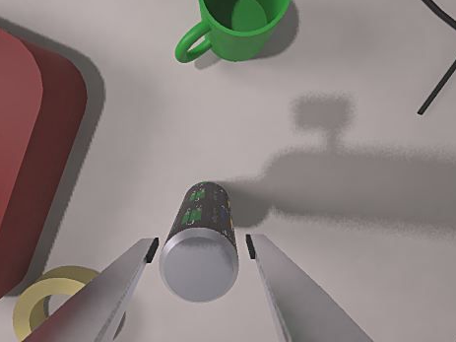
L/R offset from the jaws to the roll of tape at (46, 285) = 7.1 inches left.
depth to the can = 6.3 inches.
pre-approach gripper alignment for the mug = 1.2 inches right, then 7.2 inches up.
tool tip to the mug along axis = 5.6 inches.
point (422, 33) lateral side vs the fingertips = Right.
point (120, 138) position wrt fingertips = 3.9 inches left, then 1.9 inches up, then 5.8 inches forward.
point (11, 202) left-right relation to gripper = Left.
